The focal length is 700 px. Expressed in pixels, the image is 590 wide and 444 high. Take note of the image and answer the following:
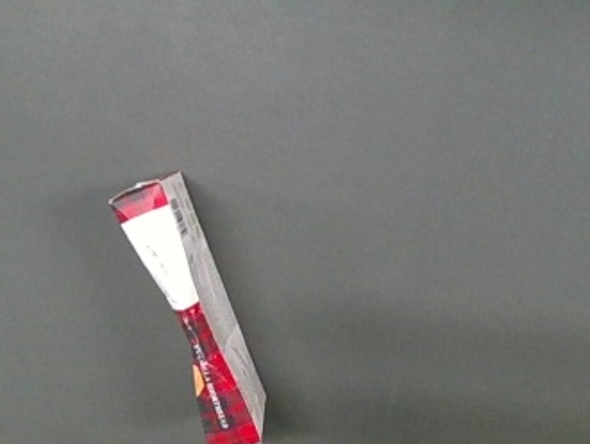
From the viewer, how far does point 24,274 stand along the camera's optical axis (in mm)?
604

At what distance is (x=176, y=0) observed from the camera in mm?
569

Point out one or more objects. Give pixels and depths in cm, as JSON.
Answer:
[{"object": "red cookie box", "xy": [192, 315], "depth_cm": 49.7}]

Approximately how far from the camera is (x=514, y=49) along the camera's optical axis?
568 millimetres

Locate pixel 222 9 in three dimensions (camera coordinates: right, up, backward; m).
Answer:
(-0.059, 0.171, -0.569)

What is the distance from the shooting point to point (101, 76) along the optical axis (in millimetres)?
579

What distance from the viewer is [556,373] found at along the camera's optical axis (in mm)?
604

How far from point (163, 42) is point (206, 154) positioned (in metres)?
0.097

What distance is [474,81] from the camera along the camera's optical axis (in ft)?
1.877

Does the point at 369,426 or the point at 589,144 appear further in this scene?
the point at 369,426

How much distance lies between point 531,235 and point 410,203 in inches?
4.17

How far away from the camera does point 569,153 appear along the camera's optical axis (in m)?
0.578

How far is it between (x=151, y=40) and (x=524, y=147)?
31.9cm

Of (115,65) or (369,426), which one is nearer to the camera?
(115,65)

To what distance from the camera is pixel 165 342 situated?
610 millimetres

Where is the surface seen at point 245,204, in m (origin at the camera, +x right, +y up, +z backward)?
(-0.042, 0.014, -0.591)

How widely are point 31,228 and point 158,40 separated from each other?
0.640ft
